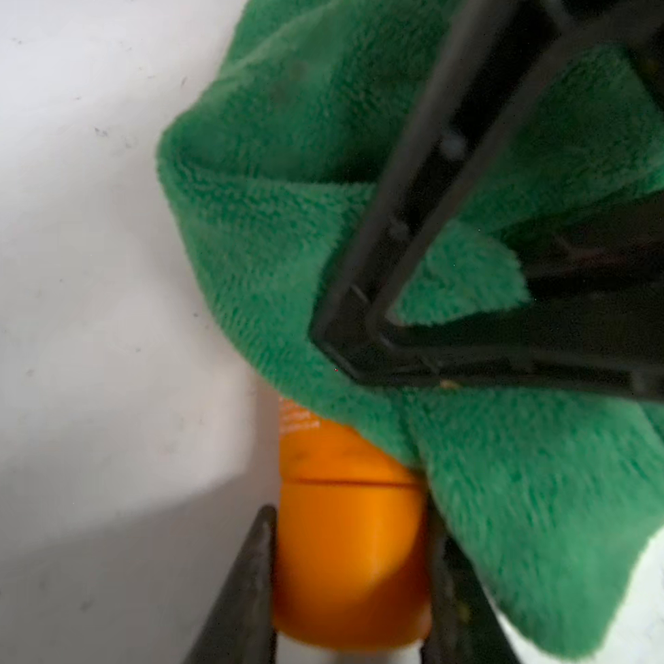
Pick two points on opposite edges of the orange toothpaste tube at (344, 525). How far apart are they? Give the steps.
Physical span ~ 2.8 cm
Edge pixels: (278, 523), (426, 528)
Span in pixels = sqrt((426 - 278)**2 + (528 - 523)**2) = 148 px
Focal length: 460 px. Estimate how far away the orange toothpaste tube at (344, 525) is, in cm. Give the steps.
Depth = focal length * physical span / span in pixels = 460 * 2.8 / 148 = 8.7 cm
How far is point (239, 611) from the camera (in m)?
0.07
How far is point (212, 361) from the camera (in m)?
0.10
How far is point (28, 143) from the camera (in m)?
0.12
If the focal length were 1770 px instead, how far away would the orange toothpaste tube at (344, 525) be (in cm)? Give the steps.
Depth = focal length * physical span / span in pixels = 1770 * 2.8 / 148 = 33.5 cm
